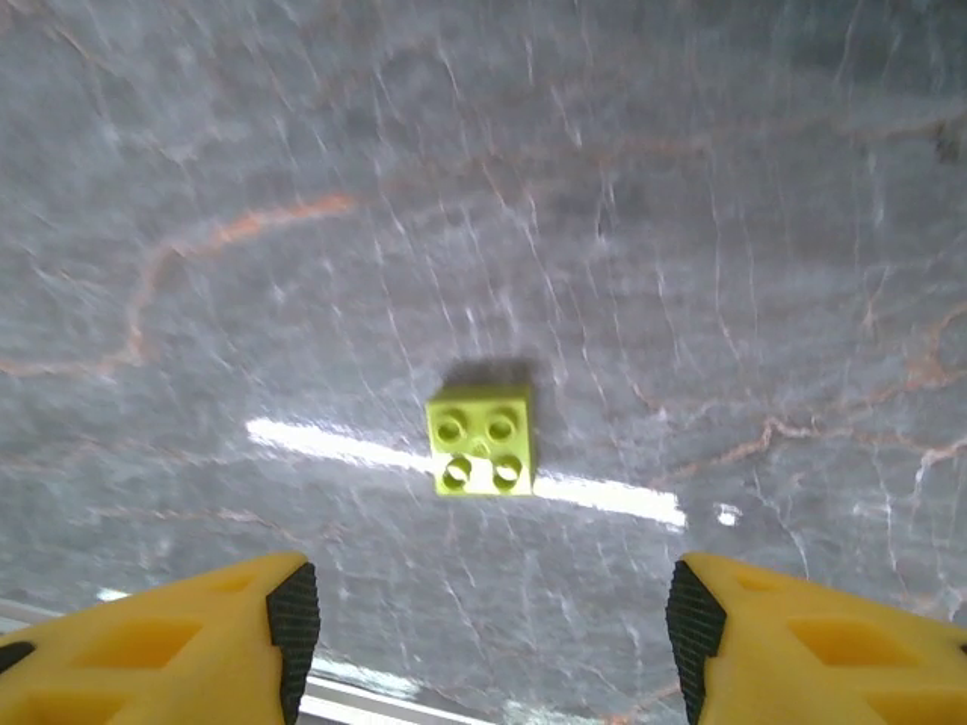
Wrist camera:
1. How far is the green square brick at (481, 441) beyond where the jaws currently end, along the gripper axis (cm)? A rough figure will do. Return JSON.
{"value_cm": 9}
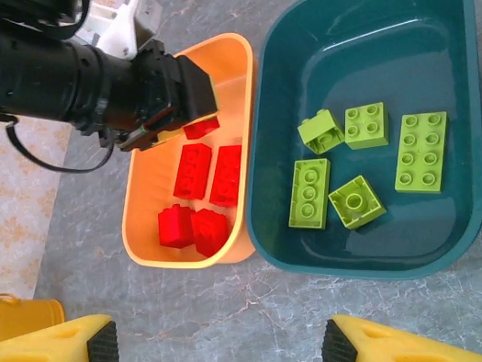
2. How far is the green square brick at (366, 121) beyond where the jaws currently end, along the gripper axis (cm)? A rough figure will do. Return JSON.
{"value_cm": 23}
